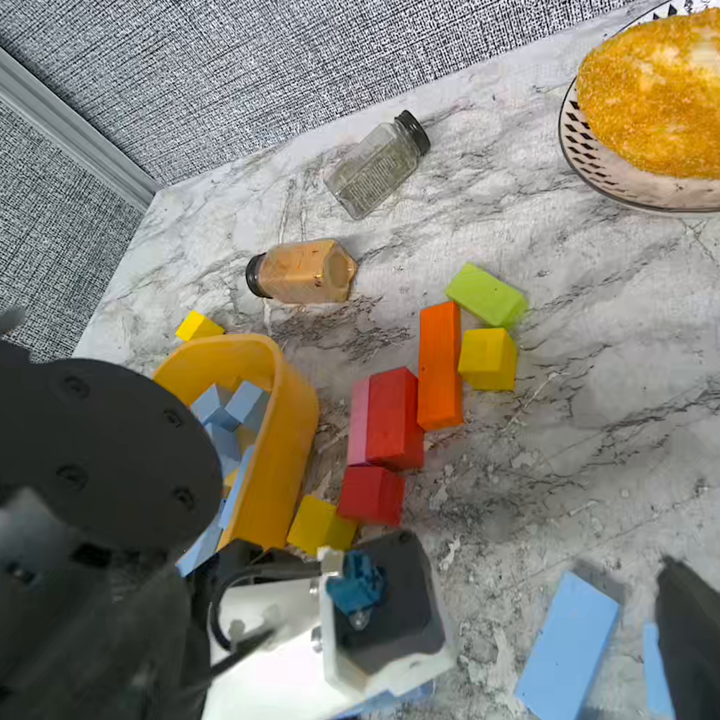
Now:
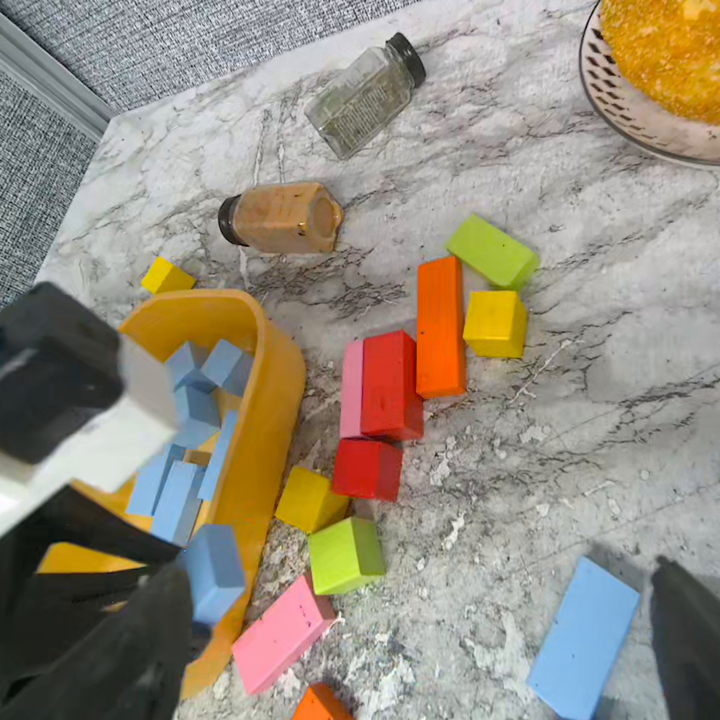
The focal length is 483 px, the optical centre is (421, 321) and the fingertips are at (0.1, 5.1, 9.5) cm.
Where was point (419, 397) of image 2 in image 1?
[420, 428]
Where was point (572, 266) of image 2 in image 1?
[558, 306]
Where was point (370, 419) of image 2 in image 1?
[374, 447]
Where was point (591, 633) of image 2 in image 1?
[573, 643]
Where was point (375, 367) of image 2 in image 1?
[379, 400]
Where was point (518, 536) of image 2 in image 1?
[510, 556]
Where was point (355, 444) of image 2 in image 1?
[360, 470]
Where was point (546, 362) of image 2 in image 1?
[535, 393]
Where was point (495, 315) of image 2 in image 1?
[486, 350]
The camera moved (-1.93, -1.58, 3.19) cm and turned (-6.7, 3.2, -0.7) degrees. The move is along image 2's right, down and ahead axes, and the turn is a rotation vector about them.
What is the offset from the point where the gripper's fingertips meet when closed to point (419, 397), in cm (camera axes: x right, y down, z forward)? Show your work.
In image 1: (420, 428)
Lens distortion: small
With the camera's turn undone = (420, 428) rotated by (6.7, -3.2, 0.7) degrees = (392, 370)
Parallax in x = 392 - 419 = -27 px
Pixels from centre = 392 - 421 = -29 px
Depth = (focal length * move right - pixels from centre * move ahead) / parallax = (483 * (-1.93) - (-29) * 3.19) / (-27) = (-932.19 - (-92.51)) / (-27) = -839.68 / (-27) = 31.1 cm
Right of the camera ~ -0.1 cm
Down from the camera ~ 4.5 cm
From the fingertips = (right, down, depth) - fingertips = (-0.1, 4.5, 31.1) - (0.1, 5.1, 9.5) = (-0.2, -0.6, 21.6) cm
Between the fingers? no
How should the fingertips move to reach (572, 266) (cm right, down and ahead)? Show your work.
In image 1: (558, 306)
Lens distortion: small
With the camera's turn undone = (558, 306) rotated by (6.7, -3.2, 0.7) degrees = (531, 251)
Parallax in x = 531 - 572 = -41 px
Pixels from centre = 531 - 421 = 110 px
Depth = (focal length * move right - pixels from centre * move ahead) / parallax = (483 * (-1.93) - 110 * 3.19) / (-41) = (-932.19 - 350.9) / (-41) = -1283.09 / (-41) = 31.3 cm
Right of the camera ~ 9.7 cm
Down from the camera ~ -3.3 cm
From the fingertips = (right, down, depth) - fingertips = (9.7, -3.3, 31.3) - (0.1, 5.1, 9.5) = (9.6, -8.4, 21.8) cm
Between the fingers? no
